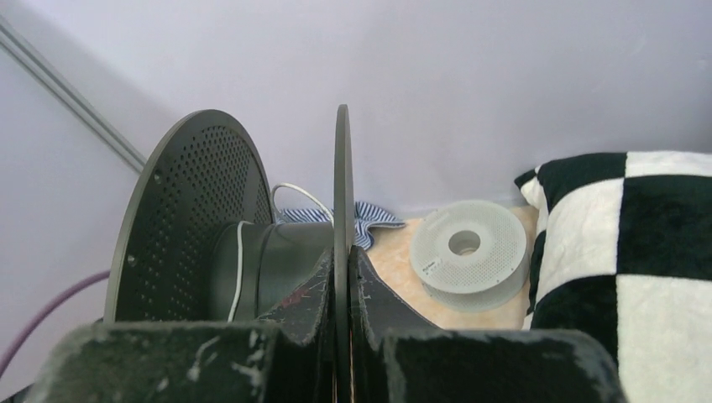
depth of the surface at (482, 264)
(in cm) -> 59.1 centimeters.
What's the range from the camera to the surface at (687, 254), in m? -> 0.350 meters.
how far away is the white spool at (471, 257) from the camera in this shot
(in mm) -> 609 millimeters.
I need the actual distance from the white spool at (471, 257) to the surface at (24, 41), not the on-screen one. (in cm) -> 94.4 centimeters.
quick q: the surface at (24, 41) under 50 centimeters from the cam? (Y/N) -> N.
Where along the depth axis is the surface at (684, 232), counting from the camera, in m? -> 0.366 meters.
